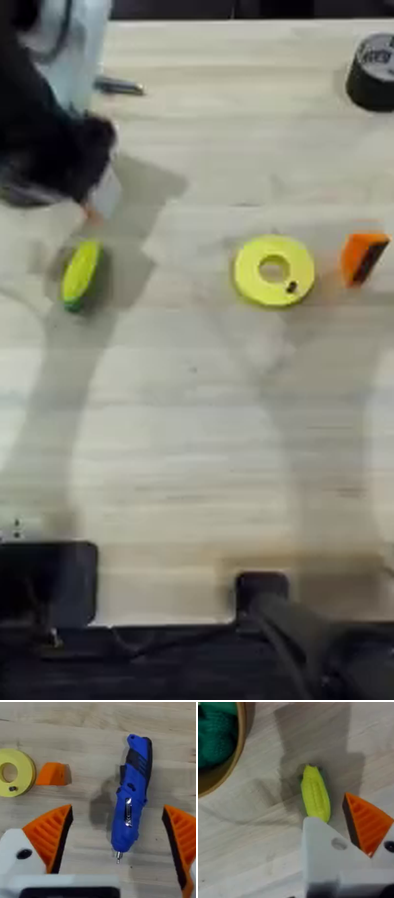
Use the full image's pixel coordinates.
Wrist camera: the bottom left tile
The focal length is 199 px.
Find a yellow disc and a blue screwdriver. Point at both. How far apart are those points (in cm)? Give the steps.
Yellow disc: pixel (9, 772), depth ~ 37.3 cm
Blue screwdriver: pixel (132, 795), depth ~ 33.3 cm
Difference in the image plane ~ 23.1 cm
Depth difference = 37.3 - 33.3 = 4.0 cm
Distance = sqrt(difference in the image plane**2 + depth difference**2) = sqrt(23.1**2 + 4.0**2) = 23.4 cm
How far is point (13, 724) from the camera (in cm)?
37.1
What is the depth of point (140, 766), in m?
0.33
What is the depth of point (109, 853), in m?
0.38
